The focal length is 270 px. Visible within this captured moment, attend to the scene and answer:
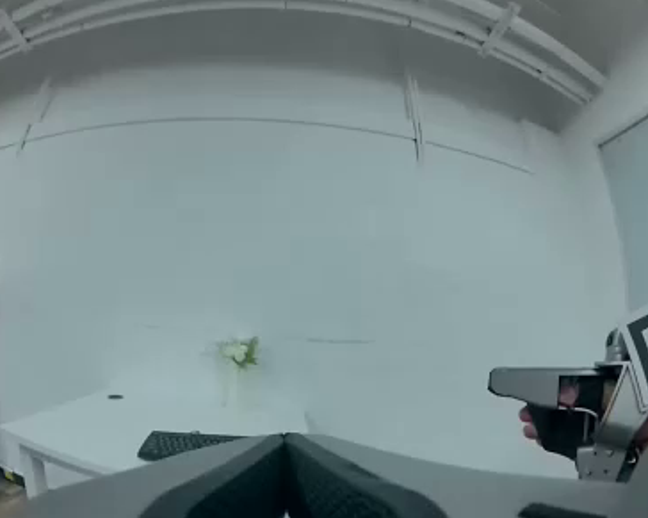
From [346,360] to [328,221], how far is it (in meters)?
0.640

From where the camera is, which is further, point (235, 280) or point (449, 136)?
point (449, 136)

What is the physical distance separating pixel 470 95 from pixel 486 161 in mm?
564

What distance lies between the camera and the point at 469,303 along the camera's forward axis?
129.0 centimetres

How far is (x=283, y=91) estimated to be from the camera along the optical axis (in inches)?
56.33

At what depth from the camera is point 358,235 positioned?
1.274 m

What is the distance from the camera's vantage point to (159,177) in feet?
3.924

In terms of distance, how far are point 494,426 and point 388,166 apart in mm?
1483

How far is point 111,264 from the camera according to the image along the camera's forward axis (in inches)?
41.49

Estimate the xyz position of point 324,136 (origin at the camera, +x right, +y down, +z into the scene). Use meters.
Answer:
(0.013, -0.652, 1.387)

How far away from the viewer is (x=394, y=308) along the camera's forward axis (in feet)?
3.988

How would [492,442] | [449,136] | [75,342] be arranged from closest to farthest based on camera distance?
[75,342]
[492,442]
[449,136]

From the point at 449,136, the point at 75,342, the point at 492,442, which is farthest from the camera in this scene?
the point at 449,136

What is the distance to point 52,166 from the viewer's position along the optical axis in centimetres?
111.8

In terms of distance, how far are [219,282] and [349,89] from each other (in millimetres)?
1330

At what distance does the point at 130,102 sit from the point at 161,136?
1.315 feet

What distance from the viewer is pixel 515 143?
164.7 centimetres

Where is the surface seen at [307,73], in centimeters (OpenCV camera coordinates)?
(-7.8, -112.9, 149.5)

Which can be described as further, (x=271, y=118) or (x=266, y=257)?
(x=271, y=118)

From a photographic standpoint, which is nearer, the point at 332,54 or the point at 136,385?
the point at 136,385

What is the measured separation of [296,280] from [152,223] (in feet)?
2.451

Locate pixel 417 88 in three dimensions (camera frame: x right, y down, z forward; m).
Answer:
(0.614, -1.107, 1.597)

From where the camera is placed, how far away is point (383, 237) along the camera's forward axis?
1293 millimetres
